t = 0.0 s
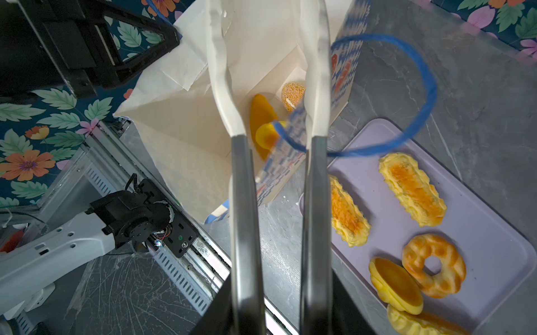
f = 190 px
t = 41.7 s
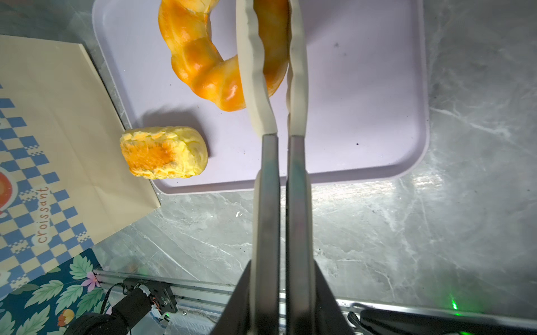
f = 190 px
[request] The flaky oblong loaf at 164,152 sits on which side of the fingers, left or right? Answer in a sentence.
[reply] The lateral correction needed for the flaky oblong loaf at 164,152 is to the left.
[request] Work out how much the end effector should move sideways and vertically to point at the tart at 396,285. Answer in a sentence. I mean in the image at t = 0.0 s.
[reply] The end effector points straight at the tart at 396,285 after shifting 202 millimetres right and 240 millimetres down.
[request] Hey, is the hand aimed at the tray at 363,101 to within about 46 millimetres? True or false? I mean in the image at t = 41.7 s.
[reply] False.
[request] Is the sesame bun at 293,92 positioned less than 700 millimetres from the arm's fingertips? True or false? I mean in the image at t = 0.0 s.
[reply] True.
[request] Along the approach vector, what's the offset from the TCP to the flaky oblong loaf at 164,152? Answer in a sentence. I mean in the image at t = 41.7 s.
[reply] The along-axis distance from the fingertips to the flaky oblong loaf at 164,152 works out to 151 millimetres.
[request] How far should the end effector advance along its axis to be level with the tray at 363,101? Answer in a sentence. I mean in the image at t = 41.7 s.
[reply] For the fingertips to be even with the tray at 363,101, the arm must advance 110 millimetres.
